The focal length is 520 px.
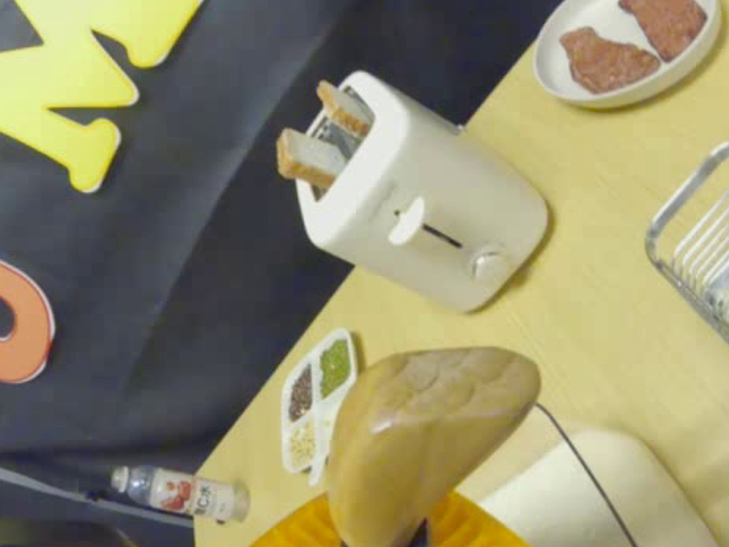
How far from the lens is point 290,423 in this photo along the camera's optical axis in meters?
0.608

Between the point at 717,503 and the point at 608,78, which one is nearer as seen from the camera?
the point at 717,503

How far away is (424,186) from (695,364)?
0.216 meters

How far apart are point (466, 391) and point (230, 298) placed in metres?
0.727

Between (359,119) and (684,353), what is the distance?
29.9cm

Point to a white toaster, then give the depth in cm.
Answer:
(416,194), 33.8 cm

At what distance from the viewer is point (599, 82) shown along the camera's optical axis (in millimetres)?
380

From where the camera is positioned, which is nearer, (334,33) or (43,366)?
(334,33)

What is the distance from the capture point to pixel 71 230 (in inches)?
26.66

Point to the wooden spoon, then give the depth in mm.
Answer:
(422, 435), 82 mm

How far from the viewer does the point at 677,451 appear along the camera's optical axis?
228 millimetres

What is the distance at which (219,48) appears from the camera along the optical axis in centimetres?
57.9

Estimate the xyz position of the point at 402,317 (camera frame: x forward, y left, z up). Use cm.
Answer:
(52.4, -3.9, -5.2)

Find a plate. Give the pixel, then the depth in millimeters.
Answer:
[627, 33], 373 millimeters

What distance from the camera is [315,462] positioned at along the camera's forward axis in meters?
0.519

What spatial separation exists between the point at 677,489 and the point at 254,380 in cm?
74.6

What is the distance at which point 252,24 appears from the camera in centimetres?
56.7

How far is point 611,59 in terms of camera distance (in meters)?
0.375

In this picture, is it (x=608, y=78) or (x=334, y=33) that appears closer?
(x=608, y=78)

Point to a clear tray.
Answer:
(621, 505)

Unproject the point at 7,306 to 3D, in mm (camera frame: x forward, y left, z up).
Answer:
(706, 609, -59)
